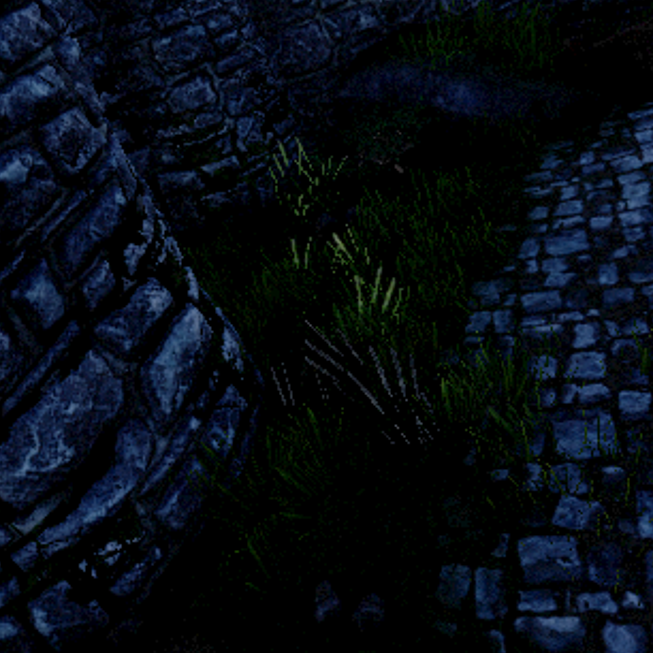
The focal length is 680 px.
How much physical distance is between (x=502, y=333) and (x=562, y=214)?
2224 millimetres

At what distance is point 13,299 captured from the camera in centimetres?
414

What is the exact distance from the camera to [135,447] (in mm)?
4907

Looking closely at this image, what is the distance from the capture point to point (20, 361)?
421cm

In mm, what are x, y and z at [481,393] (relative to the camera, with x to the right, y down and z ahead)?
(1132, 479, 5308)

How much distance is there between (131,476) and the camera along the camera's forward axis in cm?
480

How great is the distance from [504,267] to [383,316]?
56.4 inches

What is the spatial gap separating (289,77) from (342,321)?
6221 millimetres

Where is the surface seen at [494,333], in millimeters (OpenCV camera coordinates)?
(1440, 36, 6194)

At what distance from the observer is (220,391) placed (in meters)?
5.80

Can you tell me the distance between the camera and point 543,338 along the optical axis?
5796 mm

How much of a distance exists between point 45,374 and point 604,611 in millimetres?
3536

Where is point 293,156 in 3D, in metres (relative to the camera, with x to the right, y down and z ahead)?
(-0.54, -2.65, 10.36)

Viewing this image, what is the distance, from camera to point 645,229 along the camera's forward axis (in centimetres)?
691

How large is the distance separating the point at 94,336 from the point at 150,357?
0.50 metres

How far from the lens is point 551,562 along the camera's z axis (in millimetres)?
4204

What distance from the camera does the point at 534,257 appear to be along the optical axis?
7.08 metres
